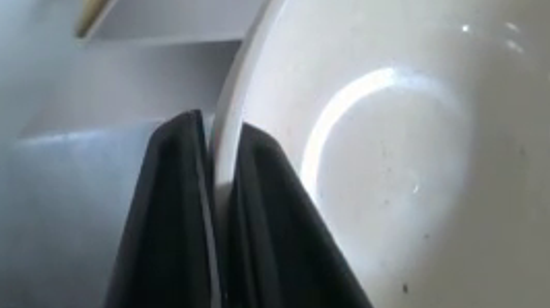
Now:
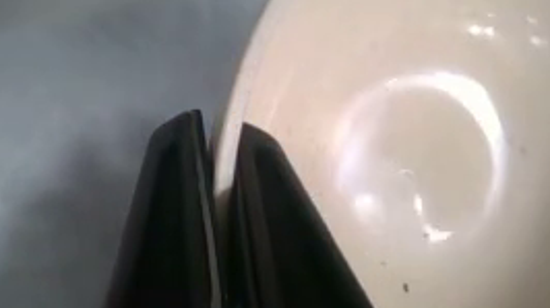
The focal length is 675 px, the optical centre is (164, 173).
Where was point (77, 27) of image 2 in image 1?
out of view
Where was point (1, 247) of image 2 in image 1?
out of view
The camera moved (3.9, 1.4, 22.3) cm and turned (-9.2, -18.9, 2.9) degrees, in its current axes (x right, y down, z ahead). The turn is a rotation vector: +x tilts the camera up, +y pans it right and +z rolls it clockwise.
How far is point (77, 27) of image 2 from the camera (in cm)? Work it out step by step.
In image 1: out of view, so can't triangulate
Depth by eye ≈ 70.5 cm
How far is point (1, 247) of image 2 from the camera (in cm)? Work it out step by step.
In image 1: out of view, so can't triangulate
Depth by eye ≈ 68.1 cm
